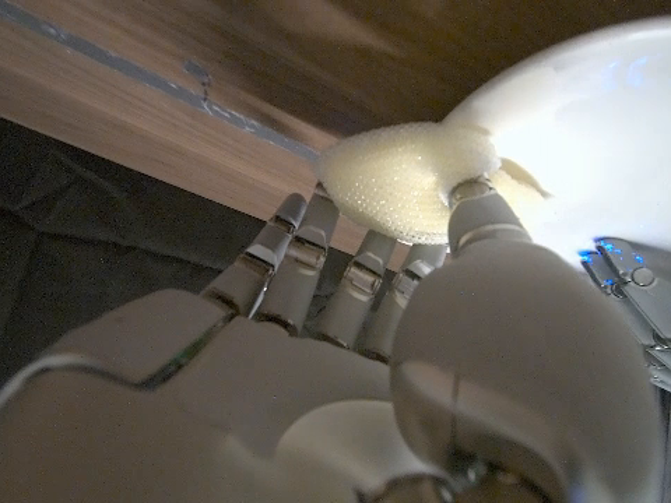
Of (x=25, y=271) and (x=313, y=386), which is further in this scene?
(x=25, y=271)

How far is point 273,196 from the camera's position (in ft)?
0.710

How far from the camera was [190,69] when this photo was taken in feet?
0.391

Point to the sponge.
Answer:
(399, 175)

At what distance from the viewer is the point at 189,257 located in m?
0.408

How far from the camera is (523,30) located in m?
0.070

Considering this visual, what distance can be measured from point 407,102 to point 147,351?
94mm

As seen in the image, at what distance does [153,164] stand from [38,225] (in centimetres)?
31.7

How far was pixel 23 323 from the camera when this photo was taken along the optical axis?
0.401 metres

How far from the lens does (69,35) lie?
0.403 feet

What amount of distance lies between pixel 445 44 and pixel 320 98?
0.046 m

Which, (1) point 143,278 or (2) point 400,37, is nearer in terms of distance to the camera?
(2) point 400,37

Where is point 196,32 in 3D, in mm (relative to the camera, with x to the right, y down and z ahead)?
(-44, -64, 102)

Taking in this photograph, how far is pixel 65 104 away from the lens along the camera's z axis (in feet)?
0.590

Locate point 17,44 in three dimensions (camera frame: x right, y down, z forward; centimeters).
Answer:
(-13.2, -7.9, 13.8)

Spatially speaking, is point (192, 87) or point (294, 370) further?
point (192, 87)

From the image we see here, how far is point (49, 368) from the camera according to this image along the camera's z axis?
57 mm
